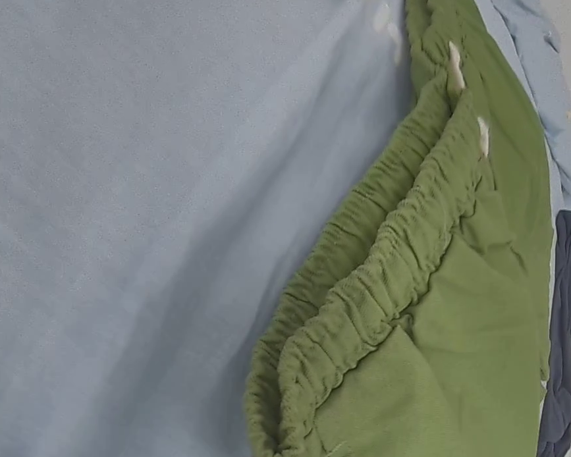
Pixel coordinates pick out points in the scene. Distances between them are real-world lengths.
Distance, the point at (66, 203) to the point at (308, 12)?
Answer:
Somewhere around 4.7 in.
Estimate depth: the point at (504, 313).
Answer:
Somewhere near 4.9 in.
Compared with the point at (296, 394), is the point at (312, 211) closer to the camera?
Answer:
No
